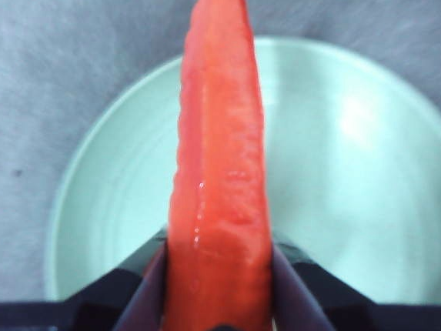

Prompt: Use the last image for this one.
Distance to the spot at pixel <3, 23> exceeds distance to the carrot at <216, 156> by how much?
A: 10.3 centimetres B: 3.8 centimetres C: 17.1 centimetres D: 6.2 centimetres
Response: C

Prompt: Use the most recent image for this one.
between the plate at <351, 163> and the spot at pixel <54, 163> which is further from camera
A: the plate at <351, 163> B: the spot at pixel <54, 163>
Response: B

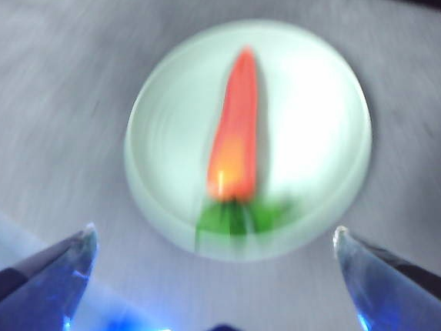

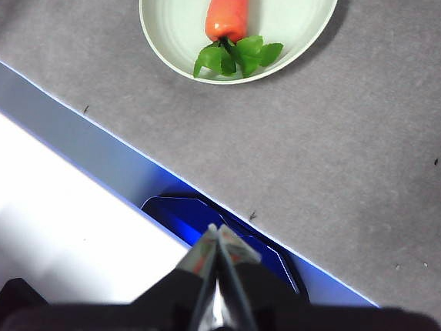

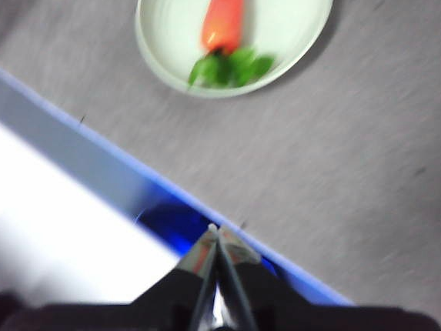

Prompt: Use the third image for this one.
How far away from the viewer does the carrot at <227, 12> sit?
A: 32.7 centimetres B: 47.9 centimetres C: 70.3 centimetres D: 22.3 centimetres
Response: A

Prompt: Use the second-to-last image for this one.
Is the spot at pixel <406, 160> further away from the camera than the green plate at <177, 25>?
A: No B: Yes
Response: A

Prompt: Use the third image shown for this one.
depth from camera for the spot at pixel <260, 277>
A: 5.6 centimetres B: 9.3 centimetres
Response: B

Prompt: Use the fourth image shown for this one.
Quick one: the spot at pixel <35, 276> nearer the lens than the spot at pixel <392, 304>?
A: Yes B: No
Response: B

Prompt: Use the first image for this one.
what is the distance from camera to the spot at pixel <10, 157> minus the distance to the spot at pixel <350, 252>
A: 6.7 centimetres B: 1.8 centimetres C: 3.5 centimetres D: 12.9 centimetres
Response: A

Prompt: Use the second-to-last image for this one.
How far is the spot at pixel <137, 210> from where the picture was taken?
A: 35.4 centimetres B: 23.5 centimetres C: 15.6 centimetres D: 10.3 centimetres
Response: A

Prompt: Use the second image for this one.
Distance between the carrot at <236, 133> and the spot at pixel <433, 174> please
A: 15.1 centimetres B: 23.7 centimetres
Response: A

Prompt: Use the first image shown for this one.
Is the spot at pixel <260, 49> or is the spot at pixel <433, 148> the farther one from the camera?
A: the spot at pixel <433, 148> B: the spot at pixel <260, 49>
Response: B

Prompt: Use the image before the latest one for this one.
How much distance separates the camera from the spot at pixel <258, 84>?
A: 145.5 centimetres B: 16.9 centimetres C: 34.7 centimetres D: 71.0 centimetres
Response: C

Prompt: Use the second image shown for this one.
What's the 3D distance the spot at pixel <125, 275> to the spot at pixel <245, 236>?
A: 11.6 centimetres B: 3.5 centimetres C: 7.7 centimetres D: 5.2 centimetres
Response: A

